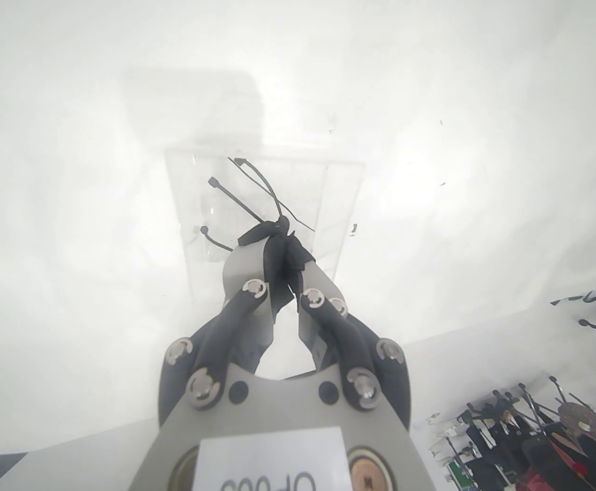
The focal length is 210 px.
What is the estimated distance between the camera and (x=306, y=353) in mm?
260

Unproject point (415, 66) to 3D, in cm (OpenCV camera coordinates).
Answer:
(6.9, -10.6, 12.6)

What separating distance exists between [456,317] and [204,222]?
1.068 feet

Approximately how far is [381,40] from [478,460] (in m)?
4.734

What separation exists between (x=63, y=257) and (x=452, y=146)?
0.288 meters

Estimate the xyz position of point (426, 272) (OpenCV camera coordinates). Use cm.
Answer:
(13.2, 2.8, 22.6)

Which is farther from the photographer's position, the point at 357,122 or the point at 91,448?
the point at 91,448

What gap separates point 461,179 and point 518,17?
9.2 centimetres

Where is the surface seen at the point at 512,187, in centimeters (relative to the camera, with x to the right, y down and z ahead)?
(18.3, -5.0, 19.0)

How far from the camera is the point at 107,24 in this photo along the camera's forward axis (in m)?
0.090

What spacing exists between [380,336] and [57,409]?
0.378m

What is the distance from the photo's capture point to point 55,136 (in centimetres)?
10.4

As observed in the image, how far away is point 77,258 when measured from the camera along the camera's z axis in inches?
5.50

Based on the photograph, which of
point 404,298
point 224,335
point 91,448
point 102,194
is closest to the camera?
point 224,335

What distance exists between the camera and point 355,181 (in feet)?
0.510

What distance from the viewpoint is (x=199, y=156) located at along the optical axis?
0.124 m

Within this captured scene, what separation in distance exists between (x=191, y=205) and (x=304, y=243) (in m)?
0.089

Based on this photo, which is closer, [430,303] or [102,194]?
[102,194]

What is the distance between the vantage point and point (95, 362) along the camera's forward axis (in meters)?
0.194

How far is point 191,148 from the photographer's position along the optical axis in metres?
0.121

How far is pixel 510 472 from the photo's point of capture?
8.133 ft

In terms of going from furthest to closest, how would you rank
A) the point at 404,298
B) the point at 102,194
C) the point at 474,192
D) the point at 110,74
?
the point at 404,298, the point at 474,192, the point at 102,194, the point at 110,74

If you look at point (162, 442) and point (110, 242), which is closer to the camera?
point (162, 442)
